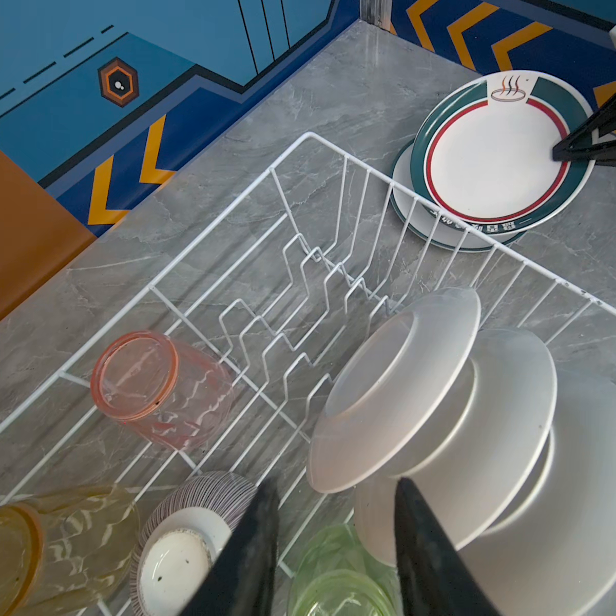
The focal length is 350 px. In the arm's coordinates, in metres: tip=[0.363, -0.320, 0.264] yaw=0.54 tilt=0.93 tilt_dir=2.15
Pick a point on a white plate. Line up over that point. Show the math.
White plate: pixel (398, 375)
Going straight down, the gripper lands at: (344, 494)
Gap right in the picture ≈ 0.035 m
Gap up in the picture ≈ 0.061 m
Picture right, in the arm's axes = (cos(yaw), sin(yaw)) = (cos(0.54), sin(0.54)) = (0.858, 0.514)
Picture up, in the arm's axes = (-sin(yaw), cos(yaw)) = (-0.514, 0.858)
Move = gap right · picture right + gap up · picture up = 0.035 · (0.858, 0.514) + 0.061 · (-0.514, 0.858) = (-0.001, 0.070) m
New position = tip + move = (0.363, -0.320) + (-0.001, 0.070) = (0.362, -0.250) m
Length of the move = √((-0.001)² + 0.070²) = 0.070 m
Lined up before moving (within 0.02 m)? 0.070 ≥ 0.02, so no
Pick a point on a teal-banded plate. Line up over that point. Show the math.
Teal-banded plate: pixel (484, 168)
Going straight down, the gripper lands at: (344, 494)
Gap right in the picture ≈ 0.163 m
Gap up in the picture ≈ 0.305 m
Picture right, in the arm's axes = (cos(yaw), sin(yaw)) = (cos(0.54), sin(0.54)) = (0.858, 0.514)
Picture up, in the arm's axes = (-sin(yaw), cos(yaw)) = (-0.514, 0.858)
Move = gap right · picture right + gap up · picture up = 0.163 · (0.858, 0.514) + 0.305 · (-0.514, 0.858) = (-0.017, 0.345) m
New position = tip + move = (0.363, -0.320) + (-0.017, 0.345) = (0.346, 0.025) m
Length of the move = √((-0.017)² + 0.345²) = 0.345 m
Lined up before moving (within 0.02 m)? 0.345 ≥ 0.02, so no
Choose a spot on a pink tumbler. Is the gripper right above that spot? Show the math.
Pink tumbler: pixel (162, 388)
Going straight down, the gripper lands at: (344, 494)
Gap right in the picture ≈ -0.128 m
Gap up in the picture ≈ 0.064 m
Picture right, in the arm's axes = (cos(yaw), sin(yaw)) = (cos(0.54), sin(0.54)) = (0.858, 0.514)
Picture up, in the arm's axes = (-sin(yaw), cos(yaw)) = (-0.514, 0.858)
Move = gap right · picture right + gap up · picture up = -0.128 · (0.858, 0.514) + 0.064 · (-0.514, 0.858) = (-0.143, -0.011) m
New position = tip + move = (0.363, -0.320) + (-0.143, -0.011) = (0.220, -0.331) m
Length of the move = √((-0.143)² + (-0.011)²) = 0.143 m
Lined up (within 0.02 m)? 0.143 ≥ 0.02, so no
